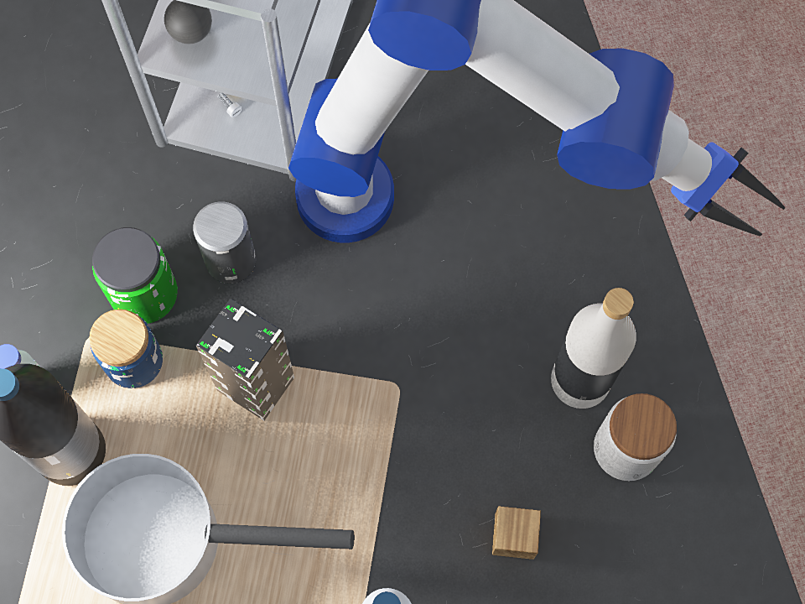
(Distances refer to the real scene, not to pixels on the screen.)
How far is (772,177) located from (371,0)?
3.961 ft

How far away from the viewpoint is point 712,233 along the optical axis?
2.698m

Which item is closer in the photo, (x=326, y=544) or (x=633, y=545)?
(x=326, y=544)

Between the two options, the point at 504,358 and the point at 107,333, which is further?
the point at 504,358

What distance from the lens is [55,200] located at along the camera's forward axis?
69.24 inches

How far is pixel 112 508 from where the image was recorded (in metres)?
1.617

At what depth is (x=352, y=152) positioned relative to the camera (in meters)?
1.534

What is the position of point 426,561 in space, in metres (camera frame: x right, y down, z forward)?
(0.029, 0.315, 1.605)

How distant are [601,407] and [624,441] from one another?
143mm

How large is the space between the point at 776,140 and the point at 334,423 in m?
1.494

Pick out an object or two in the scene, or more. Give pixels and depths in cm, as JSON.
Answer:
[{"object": "jar", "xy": [126, 348], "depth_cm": 157.9}]

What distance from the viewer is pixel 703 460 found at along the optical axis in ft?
5.409

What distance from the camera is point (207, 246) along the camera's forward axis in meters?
1.609

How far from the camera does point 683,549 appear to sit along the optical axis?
5.288ft

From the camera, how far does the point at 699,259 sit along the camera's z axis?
2679mm

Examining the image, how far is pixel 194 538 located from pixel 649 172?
2.336 ft

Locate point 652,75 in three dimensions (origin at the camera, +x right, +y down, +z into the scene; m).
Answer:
(0.249, -0.226, 1.315)

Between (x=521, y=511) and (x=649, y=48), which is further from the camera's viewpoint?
(x=649, y=48)
